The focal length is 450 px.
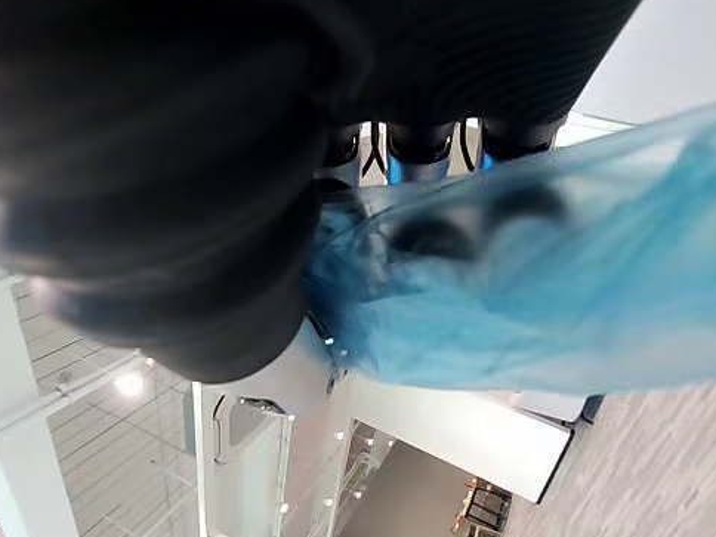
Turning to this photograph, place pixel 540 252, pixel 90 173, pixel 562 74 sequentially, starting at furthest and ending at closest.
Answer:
pixel 540 252
pixel 562 74
pixel 90 173

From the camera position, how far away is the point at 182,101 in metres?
0.05

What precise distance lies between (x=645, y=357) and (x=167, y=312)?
9.4 cm

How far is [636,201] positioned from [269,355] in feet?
0.27

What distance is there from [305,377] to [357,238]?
39 mm

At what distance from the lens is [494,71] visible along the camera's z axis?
69 mm

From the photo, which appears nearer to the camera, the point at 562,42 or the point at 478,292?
the point at 562,42

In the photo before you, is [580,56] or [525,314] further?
[525,314]

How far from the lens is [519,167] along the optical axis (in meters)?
0.10

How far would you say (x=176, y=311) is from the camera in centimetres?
6.9

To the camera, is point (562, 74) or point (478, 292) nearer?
point (562, 74)

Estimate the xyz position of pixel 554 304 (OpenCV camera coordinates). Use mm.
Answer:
(41, 7, 91)

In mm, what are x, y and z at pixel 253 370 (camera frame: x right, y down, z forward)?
(-23, 22, 98)

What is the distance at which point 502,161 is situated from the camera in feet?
0.34

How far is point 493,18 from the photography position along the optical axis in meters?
0.06

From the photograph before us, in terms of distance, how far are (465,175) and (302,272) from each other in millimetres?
45

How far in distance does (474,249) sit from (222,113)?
6.2 cm

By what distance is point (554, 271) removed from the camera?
0.296ft

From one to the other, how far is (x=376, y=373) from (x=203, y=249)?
0.231ft

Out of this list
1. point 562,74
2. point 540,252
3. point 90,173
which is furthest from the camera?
point 540,252

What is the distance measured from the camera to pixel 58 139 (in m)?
0.05

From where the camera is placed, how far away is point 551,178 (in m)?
0.09

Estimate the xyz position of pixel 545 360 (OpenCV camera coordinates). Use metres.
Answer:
(0.042, 0.021, 0.097)
